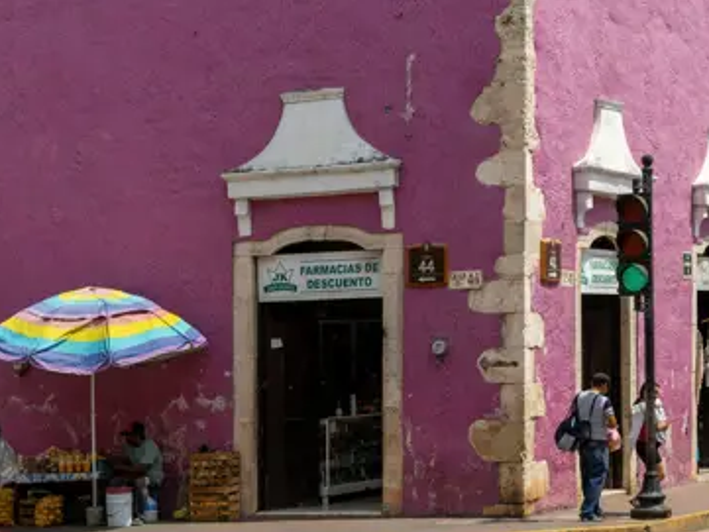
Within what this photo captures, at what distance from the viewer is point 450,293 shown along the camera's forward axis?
18.6m

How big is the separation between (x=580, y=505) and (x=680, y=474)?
10.0 ft

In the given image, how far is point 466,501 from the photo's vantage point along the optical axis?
18419 mm

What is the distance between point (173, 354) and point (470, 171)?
3804mm

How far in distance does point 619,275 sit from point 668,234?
451cm

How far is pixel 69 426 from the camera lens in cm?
2050

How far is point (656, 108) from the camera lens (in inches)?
840

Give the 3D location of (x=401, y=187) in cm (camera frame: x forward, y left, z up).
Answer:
(1886, -50, 84)

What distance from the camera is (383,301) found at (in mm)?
18934

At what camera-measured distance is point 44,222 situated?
20.9 m

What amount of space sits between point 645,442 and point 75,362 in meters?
6.14

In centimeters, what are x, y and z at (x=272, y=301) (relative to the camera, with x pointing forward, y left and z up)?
(1957, 91, -39)

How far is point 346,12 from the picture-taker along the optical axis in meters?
19.2

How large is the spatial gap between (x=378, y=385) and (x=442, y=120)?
330cm

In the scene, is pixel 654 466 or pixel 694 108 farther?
pixel 694 108

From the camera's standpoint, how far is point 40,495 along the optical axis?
63.8ft

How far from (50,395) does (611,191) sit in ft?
22.5

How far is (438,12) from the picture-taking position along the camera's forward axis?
61.5 ft

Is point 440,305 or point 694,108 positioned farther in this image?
point 694,108

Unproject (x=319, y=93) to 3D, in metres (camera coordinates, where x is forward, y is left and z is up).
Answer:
(19.26, 0.38, 1.87)
